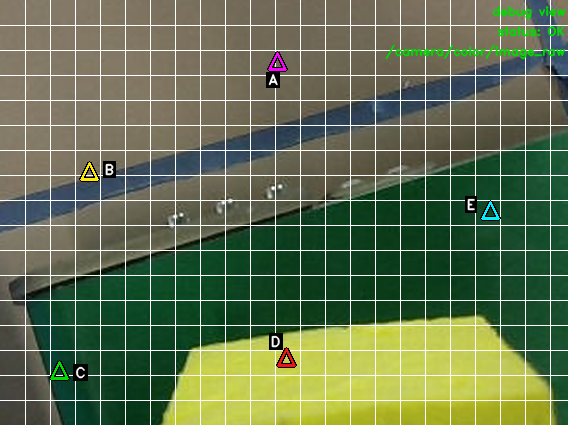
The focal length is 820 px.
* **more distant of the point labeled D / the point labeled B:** The point labeled B.
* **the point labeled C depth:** 0.21m.
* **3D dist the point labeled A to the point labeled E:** 0.11m.
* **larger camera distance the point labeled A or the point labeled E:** The point labeled A.
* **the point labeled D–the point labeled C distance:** 0.09m.
